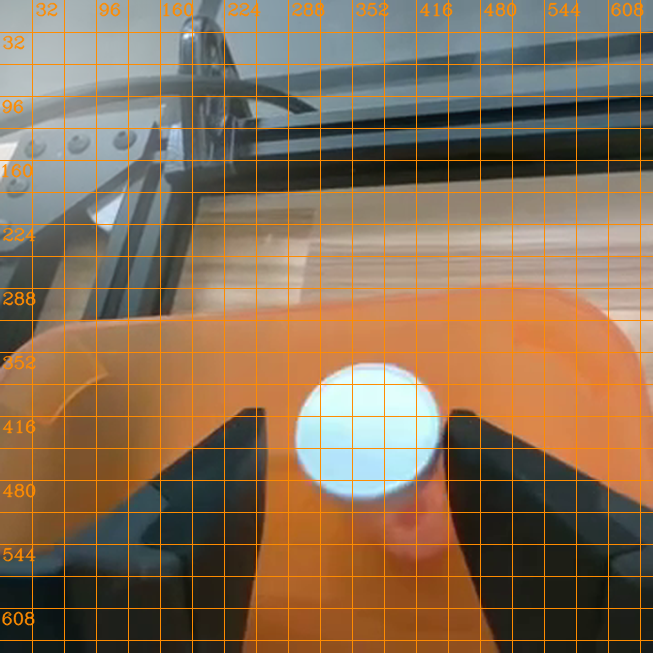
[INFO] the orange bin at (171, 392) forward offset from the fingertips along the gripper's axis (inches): 1.3
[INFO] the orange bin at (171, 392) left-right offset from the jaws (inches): left 1.7
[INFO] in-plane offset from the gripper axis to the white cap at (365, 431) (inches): right 0.0 / up 0.2
